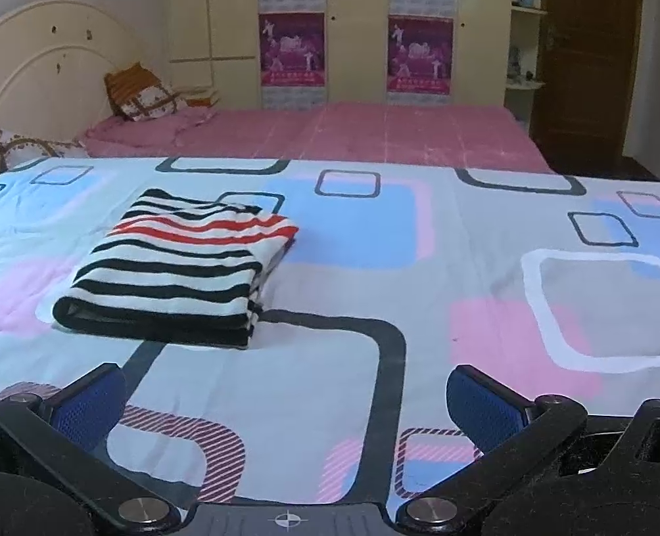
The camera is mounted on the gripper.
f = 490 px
- What's the distance to the point at column 301, row 75 from the camera position? (in m) Leave out the unit.
= 2.79
- What's the depth of the point at column 240, row 412 in this frame? (in m) Leave out the unit.
= 0.39
- What depth would a depth sensor at the camera report for the point at column 93, row 54? (in m) Leave out the unit.
= 1.86
- The point at column 165, row 92: less than 5m from camera? (Y/N)
= Y.
- The point at column 536, row 31 — depth? (in m) Leave out the unit.
= 2.84
- Which is more close to camera, the point at column 183, row 29 or the point at column 651, row 293?
= point at column 651, row 293
- Kindly provide the distance between the point at column 183, row 29 and the point at column 651, row 293. (in m) Leave out the unit.
= 2.88
- Could you tell me how far apart the point at column 240, row 412 and the point at column 536, row 31 really are? (in m) Leave out the unit.
= 3.33
